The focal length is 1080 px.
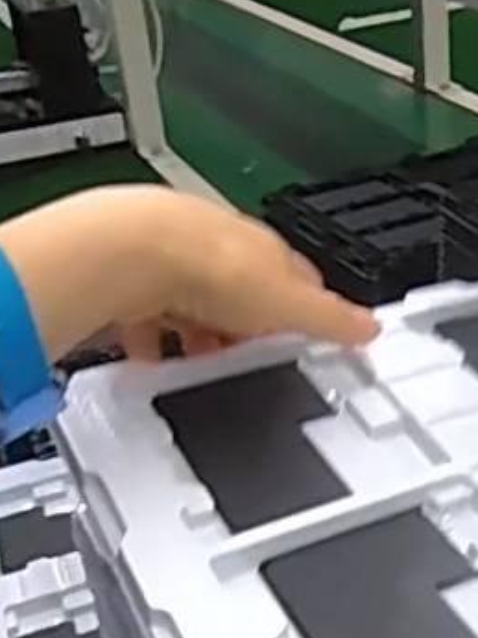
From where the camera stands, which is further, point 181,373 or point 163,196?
point 181,373

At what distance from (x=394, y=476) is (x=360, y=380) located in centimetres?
6.1

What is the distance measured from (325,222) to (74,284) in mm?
638

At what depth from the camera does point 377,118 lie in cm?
176.9

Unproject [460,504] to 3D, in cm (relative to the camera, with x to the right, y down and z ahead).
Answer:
(7.8, 6.5, 37.1)

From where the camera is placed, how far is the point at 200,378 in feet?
1.440

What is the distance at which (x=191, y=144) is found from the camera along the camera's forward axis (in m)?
1.603

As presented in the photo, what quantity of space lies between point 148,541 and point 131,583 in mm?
17

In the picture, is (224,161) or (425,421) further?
(224,161)

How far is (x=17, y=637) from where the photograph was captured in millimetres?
642

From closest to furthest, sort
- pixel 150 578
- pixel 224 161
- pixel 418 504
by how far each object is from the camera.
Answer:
1. pixel 150 578
2. pixel 418 504
3. pixel 224 161

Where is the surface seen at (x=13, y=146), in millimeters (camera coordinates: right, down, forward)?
(-311, -235, 1553)

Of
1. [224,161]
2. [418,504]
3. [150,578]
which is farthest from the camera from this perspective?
[224,161]

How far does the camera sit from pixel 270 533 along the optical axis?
1.183 ft

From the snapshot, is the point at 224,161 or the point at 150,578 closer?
the point at 150,578

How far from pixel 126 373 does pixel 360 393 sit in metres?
0.093

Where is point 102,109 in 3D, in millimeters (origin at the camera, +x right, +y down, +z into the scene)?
(-189, -289, 1567)

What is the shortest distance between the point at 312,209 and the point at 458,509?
639 millimetres

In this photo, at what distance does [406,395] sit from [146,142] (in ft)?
3.752

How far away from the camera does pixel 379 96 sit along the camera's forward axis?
1.833 meters

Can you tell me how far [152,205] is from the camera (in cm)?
35.8

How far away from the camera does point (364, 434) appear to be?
41.1cm

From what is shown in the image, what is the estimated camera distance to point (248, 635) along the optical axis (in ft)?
1.069
